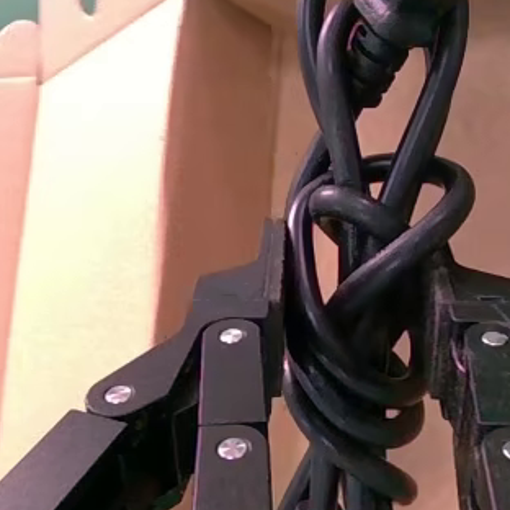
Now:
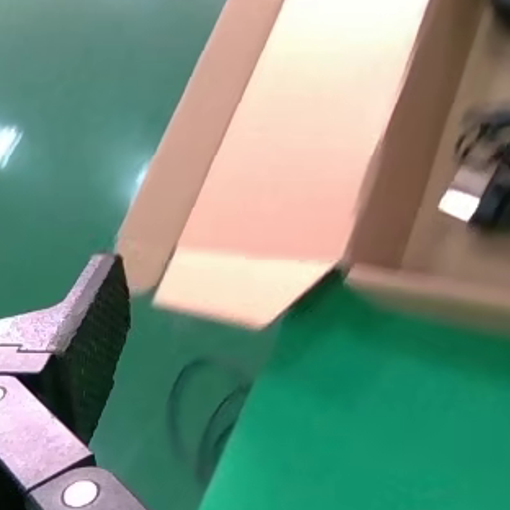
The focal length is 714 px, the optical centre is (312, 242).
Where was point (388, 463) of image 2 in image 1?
out of view
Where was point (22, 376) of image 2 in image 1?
on the gripper
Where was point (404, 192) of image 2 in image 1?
hidden
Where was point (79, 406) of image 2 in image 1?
on the gripper
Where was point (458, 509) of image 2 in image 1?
out of view
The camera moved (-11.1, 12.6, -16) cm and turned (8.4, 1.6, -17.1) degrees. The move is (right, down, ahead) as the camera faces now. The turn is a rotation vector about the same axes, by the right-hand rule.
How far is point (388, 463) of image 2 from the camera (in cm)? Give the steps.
In image 1: out of view, so can't triangulate
Estimated depth ≈ 35.2 cm
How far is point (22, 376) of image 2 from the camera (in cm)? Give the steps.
In image 1: it moves with the camera, so can't triangulate
Estimated depth ≈ 11.3 cm
